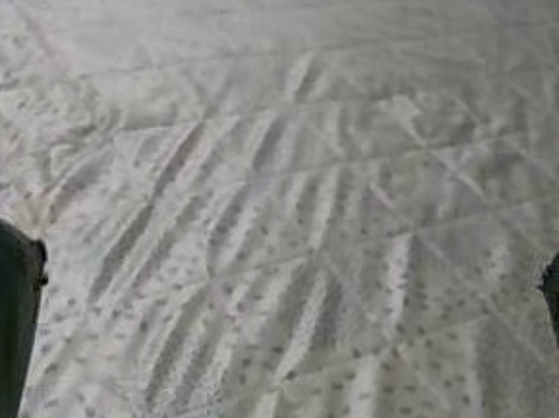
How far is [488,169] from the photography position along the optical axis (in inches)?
29.20

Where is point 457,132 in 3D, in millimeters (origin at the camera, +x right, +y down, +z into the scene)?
(171, -74, 781)

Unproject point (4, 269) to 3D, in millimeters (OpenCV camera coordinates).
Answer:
(-31, 7, 86)

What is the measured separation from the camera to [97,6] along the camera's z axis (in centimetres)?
84.7

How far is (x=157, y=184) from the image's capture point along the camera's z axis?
640 mm

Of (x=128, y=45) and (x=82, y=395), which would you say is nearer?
(x=82, y=395)

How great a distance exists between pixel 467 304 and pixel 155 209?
0.815 feet

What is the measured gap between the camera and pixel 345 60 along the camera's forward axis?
0.846 meters

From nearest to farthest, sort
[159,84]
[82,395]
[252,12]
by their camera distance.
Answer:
[82,395], [159,84], [252,12]

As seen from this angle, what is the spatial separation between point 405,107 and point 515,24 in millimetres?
277

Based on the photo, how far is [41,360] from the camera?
1.606ft

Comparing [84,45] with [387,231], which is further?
[84,45]

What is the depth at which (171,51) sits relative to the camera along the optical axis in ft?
2.633

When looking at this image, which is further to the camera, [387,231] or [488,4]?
[488,4]

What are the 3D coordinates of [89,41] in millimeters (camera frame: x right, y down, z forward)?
(-192, -168, 790)

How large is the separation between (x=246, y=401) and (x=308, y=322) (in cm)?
8.5

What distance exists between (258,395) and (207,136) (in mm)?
277

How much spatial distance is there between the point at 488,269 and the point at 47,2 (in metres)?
0.533

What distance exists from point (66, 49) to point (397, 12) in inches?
15.83

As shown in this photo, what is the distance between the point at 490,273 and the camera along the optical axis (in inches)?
24.88

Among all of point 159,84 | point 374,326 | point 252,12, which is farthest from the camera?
point 252,12

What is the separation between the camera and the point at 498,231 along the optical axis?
675mm

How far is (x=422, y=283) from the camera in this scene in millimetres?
609
